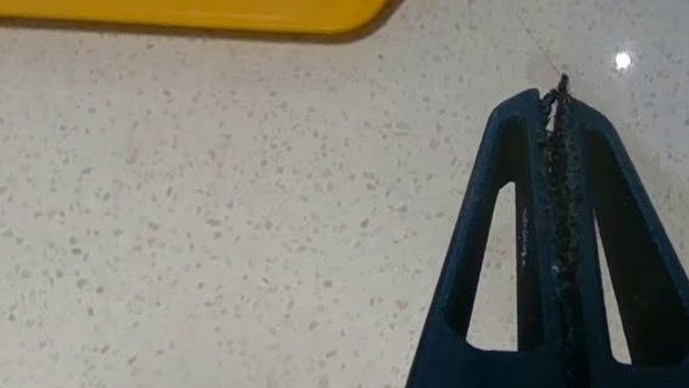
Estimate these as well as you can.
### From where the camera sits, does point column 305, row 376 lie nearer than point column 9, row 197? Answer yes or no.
yes

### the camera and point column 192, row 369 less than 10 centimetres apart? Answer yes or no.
no

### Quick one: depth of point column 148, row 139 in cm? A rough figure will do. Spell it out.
thirty-seven centimetres

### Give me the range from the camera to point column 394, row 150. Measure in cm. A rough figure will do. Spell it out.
thirty-five centimetres

